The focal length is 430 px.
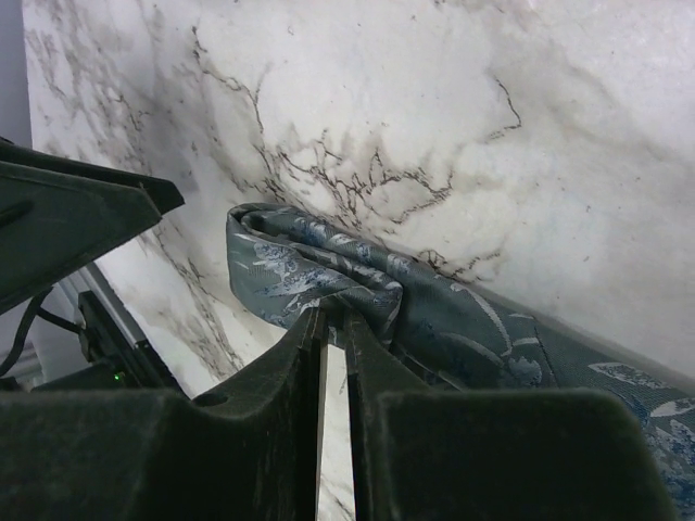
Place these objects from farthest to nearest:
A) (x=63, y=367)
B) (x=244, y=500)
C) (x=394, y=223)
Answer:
1. (x=63, y=367)
2. (x=394, y=223)
3. (x=244, y=500)

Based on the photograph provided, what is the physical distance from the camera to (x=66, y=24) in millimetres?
286

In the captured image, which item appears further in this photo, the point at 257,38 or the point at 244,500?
the point at 257,38

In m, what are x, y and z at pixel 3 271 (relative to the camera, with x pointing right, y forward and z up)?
(-0.107, 0.130, -0.003)

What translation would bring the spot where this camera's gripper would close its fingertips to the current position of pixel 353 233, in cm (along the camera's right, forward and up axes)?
(0.7, 0.9, 3.0)

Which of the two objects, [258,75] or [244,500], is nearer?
[244,500]

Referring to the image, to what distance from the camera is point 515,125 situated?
112 millimetres

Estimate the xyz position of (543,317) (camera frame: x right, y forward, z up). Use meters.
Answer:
(0.054, 0.118, -0.015)

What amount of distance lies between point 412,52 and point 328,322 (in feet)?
0.291

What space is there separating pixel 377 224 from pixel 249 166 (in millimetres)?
74

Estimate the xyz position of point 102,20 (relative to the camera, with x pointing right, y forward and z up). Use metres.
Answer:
(-0.148, 0.251, 0.145)

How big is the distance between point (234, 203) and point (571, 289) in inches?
5.95

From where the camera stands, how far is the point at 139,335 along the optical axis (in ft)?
1.115

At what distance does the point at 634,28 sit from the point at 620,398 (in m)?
0.082

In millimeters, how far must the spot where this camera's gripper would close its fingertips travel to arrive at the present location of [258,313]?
31

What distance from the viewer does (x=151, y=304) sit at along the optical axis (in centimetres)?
29.9

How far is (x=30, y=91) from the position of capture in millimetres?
369

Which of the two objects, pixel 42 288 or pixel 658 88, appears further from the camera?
pixel 42 288

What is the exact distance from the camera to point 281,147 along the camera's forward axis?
0.567 feet

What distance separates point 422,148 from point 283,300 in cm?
7.0

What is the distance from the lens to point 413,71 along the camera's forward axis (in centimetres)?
12.7

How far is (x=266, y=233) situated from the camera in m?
0.167

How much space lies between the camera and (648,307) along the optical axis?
0.101m

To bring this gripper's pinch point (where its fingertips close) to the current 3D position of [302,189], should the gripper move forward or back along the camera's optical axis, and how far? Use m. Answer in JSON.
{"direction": "forward", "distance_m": 0.021}

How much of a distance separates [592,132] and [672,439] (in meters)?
0.071

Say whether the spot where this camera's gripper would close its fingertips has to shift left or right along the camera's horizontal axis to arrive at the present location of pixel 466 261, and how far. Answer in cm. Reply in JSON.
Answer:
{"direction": "right", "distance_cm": 4.1}

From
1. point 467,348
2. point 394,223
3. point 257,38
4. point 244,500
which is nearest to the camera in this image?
point 244,500
